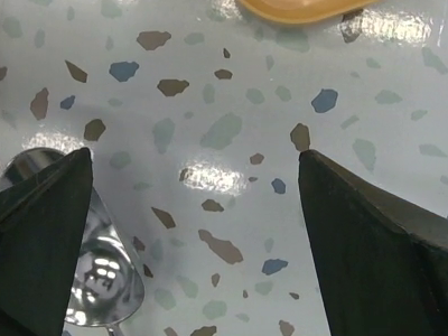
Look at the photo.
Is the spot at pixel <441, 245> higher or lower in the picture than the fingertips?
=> lower
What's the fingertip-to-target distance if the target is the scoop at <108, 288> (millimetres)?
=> 145 mm
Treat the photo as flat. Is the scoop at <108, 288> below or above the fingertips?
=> below
